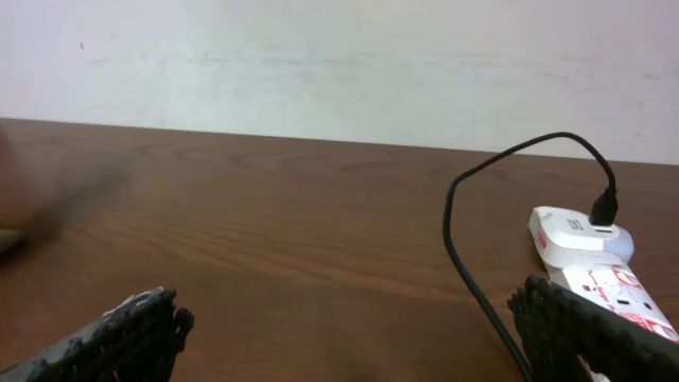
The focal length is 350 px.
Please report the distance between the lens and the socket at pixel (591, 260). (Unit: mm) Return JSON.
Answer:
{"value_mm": 299}
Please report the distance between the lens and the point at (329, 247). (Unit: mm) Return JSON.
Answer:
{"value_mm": 377}
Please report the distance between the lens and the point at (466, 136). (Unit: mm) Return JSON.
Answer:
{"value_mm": 578}
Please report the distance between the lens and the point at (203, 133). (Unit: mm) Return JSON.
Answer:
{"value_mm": 688}
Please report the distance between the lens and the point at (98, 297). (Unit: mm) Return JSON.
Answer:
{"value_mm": 326}
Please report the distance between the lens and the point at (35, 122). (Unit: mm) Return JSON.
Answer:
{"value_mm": 792}
